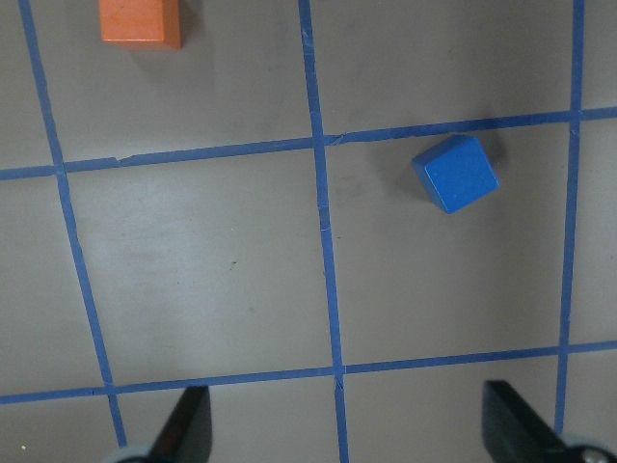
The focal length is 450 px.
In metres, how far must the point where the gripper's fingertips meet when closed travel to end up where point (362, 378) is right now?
0.335

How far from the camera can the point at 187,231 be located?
0.437 m

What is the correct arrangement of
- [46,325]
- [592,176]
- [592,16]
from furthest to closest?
1. [46,325]
2. [592,176]
3. [592,16]

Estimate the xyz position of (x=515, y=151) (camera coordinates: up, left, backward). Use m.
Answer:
(0.074, -0.191, -0.418)

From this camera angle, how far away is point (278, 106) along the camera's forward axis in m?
0.408

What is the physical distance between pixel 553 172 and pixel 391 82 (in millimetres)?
176

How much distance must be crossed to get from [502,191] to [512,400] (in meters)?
0.335

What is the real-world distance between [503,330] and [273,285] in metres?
0.242

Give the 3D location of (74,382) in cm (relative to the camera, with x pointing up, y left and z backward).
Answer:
(-16.1, 25.2, -47.8)

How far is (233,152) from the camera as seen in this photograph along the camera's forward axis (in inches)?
16.48

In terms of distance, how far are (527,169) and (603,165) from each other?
0.071 metres

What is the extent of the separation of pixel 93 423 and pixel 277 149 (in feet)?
1.189

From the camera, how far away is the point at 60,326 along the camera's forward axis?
46.2cm

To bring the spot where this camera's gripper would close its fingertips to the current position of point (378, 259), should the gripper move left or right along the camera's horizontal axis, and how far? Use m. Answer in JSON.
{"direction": "right", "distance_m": 0.055}

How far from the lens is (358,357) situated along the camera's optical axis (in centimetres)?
47.1

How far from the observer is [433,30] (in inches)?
15.45

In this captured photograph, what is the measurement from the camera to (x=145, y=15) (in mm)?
345

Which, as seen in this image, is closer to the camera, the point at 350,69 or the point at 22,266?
the point at 350,69

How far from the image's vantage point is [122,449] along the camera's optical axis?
499 mm

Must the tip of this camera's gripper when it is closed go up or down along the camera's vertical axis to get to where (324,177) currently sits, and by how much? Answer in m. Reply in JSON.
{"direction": "up", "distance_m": 0.108}

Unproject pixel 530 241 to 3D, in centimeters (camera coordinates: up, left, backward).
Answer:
(-1.0, -21.6, -44.0)

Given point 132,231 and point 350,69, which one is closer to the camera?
point 350,69

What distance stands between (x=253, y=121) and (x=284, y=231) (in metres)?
0.109

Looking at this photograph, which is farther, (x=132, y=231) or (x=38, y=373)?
(x=38, y=373)

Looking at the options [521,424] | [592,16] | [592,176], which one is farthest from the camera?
[592,176]

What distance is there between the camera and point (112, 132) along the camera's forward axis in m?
0.414

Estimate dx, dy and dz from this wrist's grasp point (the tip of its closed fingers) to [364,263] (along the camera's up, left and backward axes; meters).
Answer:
(0.026, -0.042, -0.285)
